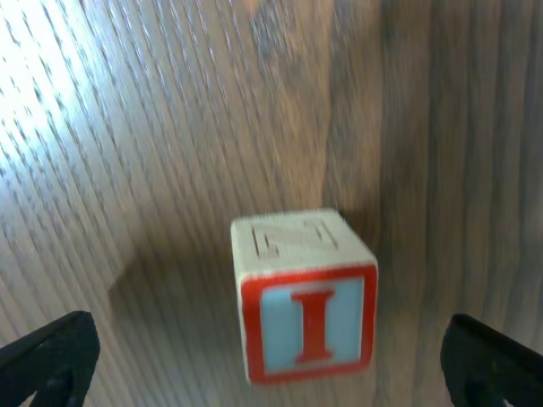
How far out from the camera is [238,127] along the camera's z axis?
0.095 meters

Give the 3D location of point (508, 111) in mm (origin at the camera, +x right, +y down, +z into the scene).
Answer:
(68, -26, 105)

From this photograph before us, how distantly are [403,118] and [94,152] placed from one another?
0.082 metres

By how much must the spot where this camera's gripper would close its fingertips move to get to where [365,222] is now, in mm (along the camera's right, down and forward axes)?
(31, -28, 15)

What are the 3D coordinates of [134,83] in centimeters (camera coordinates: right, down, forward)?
(-3.3, -2.9, 8.8)

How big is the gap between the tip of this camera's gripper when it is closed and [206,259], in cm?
2.7

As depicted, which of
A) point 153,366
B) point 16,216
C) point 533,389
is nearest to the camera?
point 533,389

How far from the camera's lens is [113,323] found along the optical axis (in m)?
0.109

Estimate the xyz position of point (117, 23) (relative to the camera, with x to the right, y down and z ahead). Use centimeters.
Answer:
(-3.5, -4.1, 8.3)

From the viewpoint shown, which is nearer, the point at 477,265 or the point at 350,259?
the point at 350,259

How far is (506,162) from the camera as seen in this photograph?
0.111 meters

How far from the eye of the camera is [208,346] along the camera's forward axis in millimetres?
117

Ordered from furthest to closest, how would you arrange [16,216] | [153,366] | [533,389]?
[153,366]
[16,216]
[533,389]

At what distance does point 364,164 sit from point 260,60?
4.0cm

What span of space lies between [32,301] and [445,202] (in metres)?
0.125

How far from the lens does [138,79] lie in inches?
3.44

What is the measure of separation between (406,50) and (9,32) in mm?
94

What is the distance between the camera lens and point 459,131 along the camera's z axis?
0.105 meters

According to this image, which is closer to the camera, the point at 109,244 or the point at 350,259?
the point at 350,259

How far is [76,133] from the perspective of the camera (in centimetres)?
8.9

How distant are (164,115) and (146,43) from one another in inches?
0.67

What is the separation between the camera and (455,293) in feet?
0.411

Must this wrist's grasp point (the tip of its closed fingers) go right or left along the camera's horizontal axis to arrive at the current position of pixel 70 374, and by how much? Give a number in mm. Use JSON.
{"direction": "left", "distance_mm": 44}

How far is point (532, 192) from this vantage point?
116 mm

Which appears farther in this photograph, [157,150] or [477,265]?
[477,265]

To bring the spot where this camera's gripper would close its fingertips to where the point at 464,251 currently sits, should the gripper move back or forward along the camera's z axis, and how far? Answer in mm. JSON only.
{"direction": "forward", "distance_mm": 25}

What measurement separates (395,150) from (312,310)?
52 millimetres
